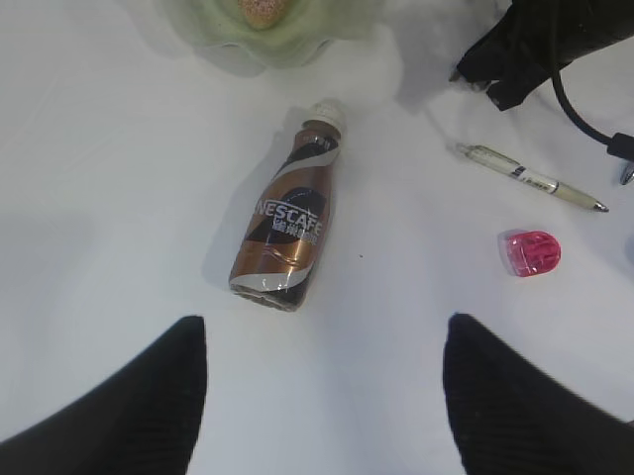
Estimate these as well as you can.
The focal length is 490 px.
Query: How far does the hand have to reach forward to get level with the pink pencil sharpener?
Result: About 280 millimetres.
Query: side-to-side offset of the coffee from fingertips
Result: 25 millimetres left.
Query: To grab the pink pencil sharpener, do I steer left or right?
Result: Right.
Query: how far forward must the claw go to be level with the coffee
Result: About 224 millimetres.
